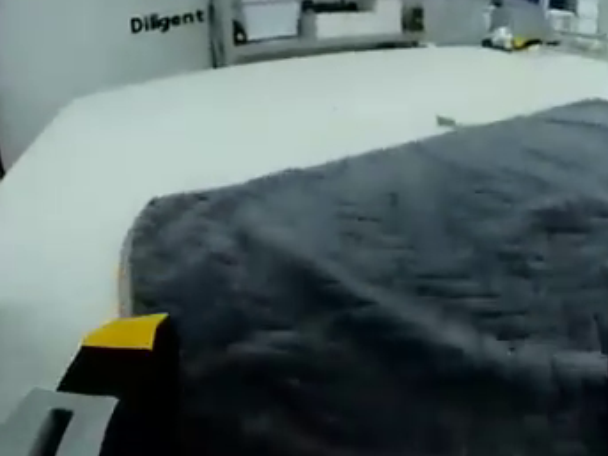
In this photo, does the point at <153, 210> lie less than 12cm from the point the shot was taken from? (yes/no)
No
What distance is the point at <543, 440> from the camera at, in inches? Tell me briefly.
Seen from the camera, the point at <543, 440> lies at a depth of 4.0in.
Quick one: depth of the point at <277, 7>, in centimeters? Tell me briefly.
The point at <277, 7> has a depth from the camera of 206.9cm.
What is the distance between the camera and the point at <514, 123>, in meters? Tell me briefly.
From the viewpoint of this photo, the point at <514, 123> is 0.398m away.
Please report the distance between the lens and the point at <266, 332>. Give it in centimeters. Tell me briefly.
The depth of the point at <266, 332> is 17.2cm.
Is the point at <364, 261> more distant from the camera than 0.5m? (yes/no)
No
